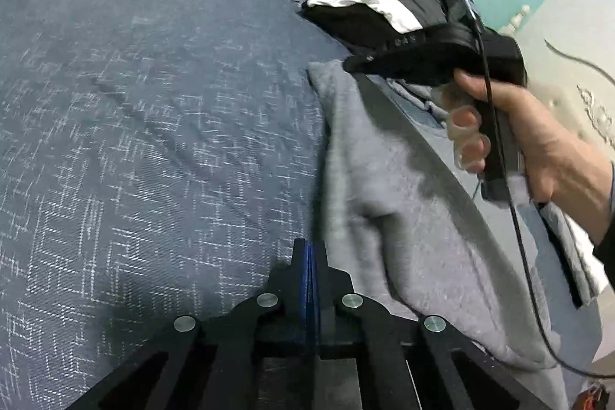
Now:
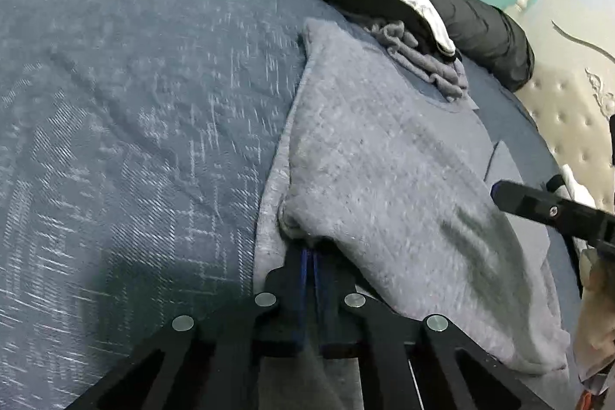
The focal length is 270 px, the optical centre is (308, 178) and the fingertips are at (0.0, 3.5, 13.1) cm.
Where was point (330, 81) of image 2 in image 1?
[342, 118]
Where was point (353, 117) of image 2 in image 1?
[361, 149]
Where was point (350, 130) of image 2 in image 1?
[359, 160]
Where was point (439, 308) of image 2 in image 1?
[439, 311]
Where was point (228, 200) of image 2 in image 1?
[269, 217]
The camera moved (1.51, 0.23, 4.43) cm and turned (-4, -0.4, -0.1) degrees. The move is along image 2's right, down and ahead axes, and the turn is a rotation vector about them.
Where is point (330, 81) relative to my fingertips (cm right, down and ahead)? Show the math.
Same point in image 1: (342, 118)
Lens distortion: too large to triangulate
Depth ≈ 18.3 cm
Right of the camera ≈ 1.6 cm
Down from the camera ≈ -6.9 cm
From the fingertips = (right, down, depth) - fingertips = (1.6, -6.9, 18.3) - (0.0, 3.5, 13.1) = (1.6, -10.4, 5.2) cm
If I closed now, would that point be between the fingertips? no
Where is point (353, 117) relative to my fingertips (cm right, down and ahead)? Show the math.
Same point in image 1: (361, 149)
Lens distortion: too large to triangulate
Depth ≈ 17.4 cm
Right of the camera = (x - centre x) * depth / focal length = (353 - 308) * 17.4 / 270 = 2.9 cm
Down from the camera = (y - centre y) * depth / focal length = (117 - 178) * 17.4 / 270 = -3.9 cm
From the fingertips = (right, down, depth) - fingertips = (2.9, -3.9, 17.4) - (0.0, 3.5, 13.1) = (2.9, -7.4, 4.3) cm
If I closed now, would that point be between the fingertips? no
